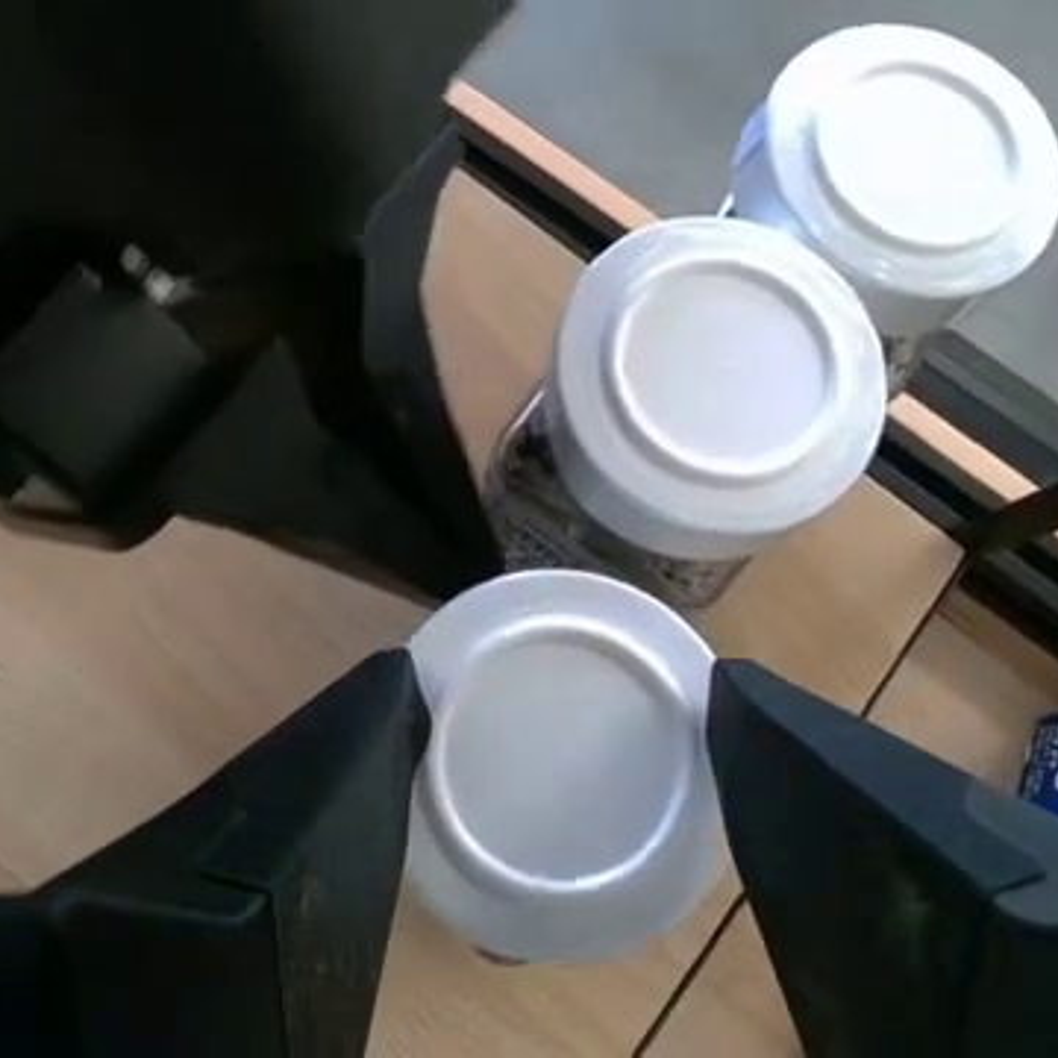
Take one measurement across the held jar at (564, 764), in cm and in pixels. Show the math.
Physical span ≈ 4.3 cm
Edge pixels: (564, 571), (564, 959)
Span in pixels = 959 - 571 = 388 px
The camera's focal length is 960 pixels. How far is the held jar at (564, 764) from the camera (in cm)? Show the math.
Distance from the camera = focal length × physical span / span in pixels = 960 × 4.3 / 388 = 10.6 cm
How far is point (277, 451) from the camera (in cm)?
12.5
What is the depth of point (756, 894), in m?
0.09
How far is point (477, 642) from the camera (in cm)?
11.0
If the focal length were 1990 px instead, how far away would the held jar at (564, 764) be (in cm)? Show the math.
Distance from the camera = focal length × physical span / span in pixels = 1990 × 4.3 / 388 = 22.1 cm
